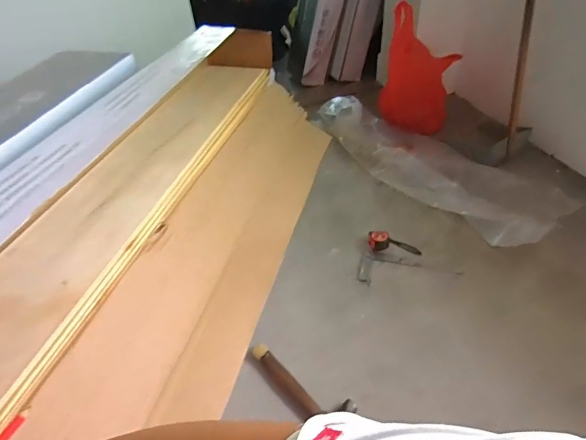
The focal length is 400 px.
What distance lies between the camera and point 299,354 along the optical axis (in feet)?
3.31

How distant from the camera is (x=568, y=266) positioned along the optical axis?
3.708ft

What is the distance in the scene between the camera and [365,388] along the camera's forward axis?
0.95 m

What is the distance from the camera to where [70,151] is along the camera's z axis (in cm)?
72.6

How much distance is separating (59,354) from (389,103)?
4.828ft

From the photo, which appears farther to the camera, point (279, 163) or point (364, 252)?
point (364, 252)

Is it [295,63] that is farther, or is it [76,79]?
[295,63]

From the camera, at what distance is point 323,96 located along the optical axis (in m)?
2.08

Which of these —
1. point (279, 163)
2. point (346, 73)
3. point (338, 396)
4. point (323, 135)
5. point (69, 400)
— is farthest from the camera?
point (346, 73)

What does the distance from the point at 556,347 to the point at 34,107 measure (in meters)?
1.52

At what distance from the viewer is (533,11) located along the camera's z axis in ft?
3.85

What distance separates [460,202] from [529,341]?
0.49 m

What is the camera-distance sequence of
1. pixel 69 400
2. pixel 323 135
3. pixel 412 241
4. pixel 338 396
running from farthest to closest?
pixel 412 241 > pixel 323 135 > pixel 338 396 > pixel 69 400

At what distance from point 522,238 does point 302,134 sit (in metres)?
0.75

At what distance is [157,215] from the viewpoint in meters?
0.75

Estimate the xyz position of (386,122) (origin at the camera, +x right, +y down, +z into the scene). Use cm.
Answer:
(41.0, -42.6, 171.6)

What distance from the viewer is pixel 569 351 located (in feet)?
3.84

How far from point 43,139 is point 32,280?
0.27 metres

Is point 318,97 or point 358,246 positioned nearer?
point 358,246

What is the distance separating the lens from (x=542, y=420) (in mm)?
1231

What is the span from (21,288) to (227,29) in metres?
0.81

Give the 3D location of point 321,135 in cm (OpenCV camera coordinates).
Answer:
(8.7, -25.3, 118.7)

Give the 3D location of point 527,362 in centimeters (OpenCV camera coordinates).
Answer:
(75.3, 45.3, 126.8)
